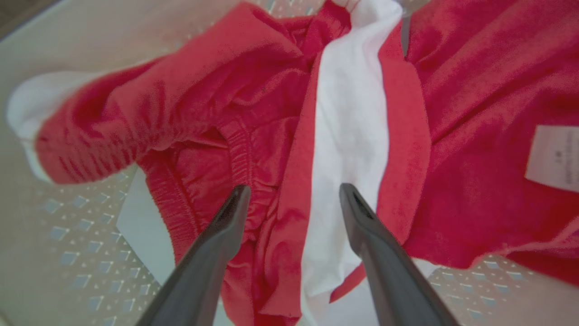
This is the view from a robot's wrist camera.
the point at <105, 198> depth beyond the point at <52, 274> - 4.0 centimeters
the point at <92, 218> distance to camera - 12.4 centimeters
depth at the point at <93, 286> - 10.9 centimeters
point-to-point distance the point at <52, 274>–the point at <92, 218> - 3.6 centimeters
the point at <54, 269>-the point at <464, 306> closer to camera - the point at <54, 269>
